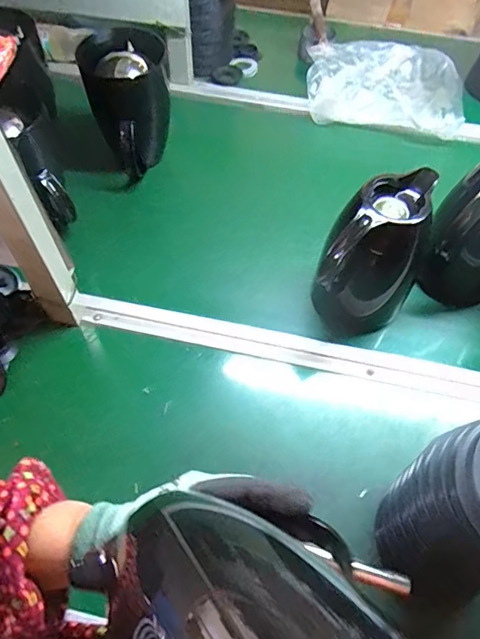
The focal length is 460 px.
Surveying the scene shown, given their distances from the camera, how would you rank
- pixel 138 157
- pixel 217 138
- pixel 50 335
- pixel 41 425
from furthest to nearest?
1. pixel 217 138
2. pixel 138 157
3. pixel 50 335
4. pixel 41 425

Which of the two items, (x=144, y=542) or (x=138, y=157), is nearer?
(x=144, y=542)

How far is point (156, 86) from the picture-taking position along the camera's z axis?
70.3 centimetres

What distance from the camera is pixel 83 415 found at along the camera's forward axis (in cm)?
57.8

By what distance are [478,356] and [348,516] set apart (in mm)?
301

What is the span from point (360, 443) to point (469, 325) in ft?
0.850

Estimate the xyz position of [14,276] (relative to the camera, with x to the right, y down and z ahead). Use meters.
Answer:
(-0.323, -0.062, 0.661)

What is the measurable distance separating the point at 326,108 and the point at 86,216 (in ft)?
1.613

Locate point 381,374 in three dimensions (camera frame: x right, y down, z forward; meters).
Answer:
(0.189, 0.074, 0.615)

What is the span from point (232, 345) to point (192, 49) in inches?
24.86

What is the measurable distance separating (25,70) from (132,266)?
12.76 inches

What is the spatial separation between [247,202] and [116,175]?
9.24 inches

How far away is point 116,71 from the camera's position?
2.267 feet

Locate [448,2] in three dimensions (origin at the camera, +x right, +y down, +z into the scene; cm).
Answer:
(61.6, -93.9, 136.8)

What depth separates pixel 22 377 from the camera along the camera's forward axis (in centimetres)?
60.3

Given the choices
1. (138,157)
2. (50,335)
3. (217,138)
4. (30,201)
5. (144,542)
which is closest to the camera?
(144,542)

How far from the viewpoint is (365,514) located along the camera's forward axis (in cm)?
52.7

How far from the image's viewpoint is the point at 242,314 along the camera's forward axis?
67.6 centimetres

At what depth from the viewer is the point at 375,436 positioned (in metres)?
0.572

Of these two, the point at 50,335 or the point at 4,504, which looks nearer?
the point at 4,504

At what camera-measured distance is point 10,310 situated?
650 millimetres

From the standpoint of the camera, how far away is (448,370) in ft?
2.046

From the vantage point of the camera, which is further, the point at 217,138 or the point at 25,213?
the point at 217,138
